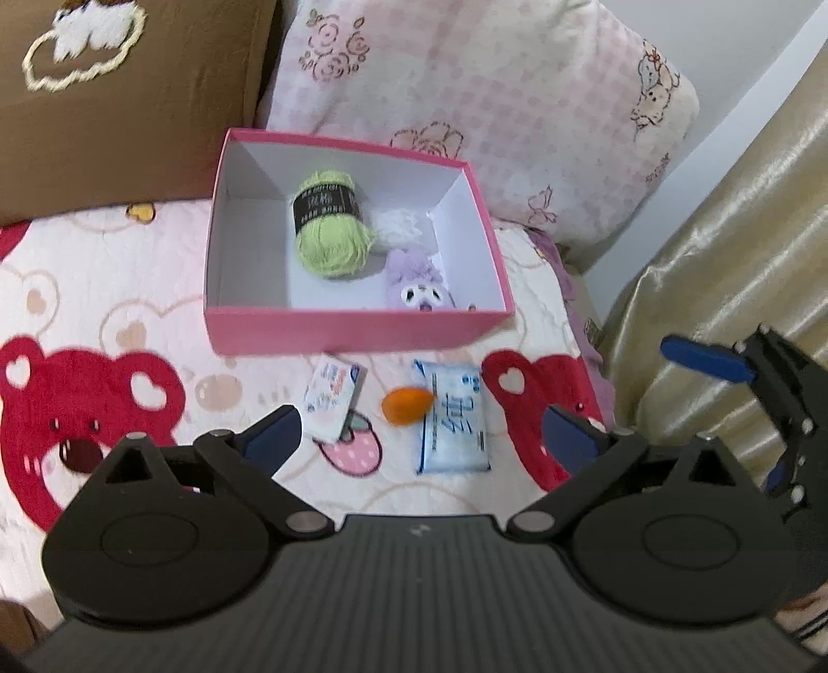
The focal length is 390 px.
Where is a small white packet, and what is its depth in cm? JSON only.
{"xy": [334, 397], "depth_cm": 36.7}
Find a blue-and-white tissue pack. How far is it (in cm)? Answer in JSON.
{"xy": [454, 420], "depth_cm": 40.9}
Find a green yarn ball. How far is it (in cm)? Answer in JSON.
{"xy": [329, 231], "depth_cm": 37.9}
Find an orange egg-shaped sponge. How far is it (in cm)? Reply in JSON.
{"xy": [407, 407], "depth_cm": 38.0}
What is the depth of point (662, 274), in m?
0.648
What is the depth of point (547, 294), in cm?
55.6
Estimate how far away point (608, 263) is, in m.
0.998
